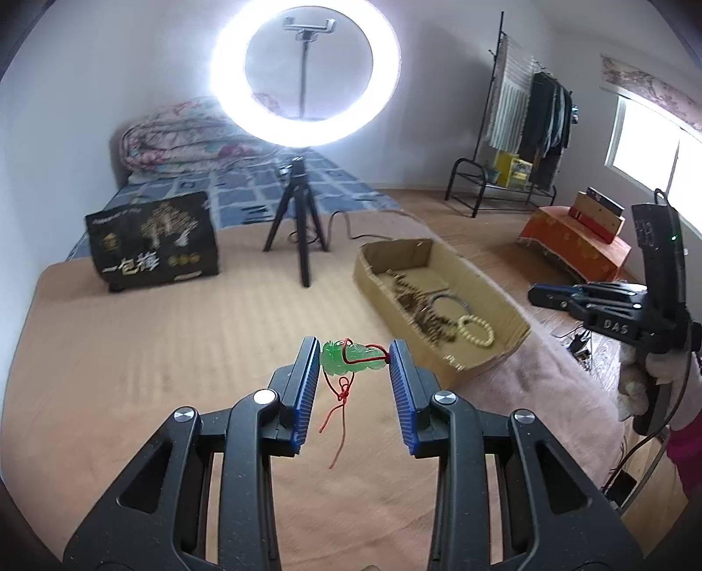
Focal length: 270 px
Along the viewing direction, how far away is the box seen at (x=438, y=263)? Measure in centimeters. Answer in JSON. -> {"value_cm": 49.0}
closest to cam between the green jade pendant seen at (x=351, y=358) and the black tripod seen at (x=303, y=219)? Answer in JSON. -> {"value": "green jade pendant"}
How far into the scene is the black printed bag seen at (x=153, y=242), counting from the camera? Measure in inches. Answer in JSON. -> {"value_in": 13.6}
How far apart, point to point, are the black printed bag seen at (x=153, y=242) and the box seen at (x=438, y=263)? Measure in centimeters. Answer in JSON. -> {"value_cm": 50.3}
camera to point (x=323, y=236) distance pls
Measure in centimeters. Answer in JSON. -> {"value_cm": 51.3}
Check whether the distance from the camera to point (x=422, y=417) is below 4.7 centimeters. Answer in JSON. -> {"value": false}
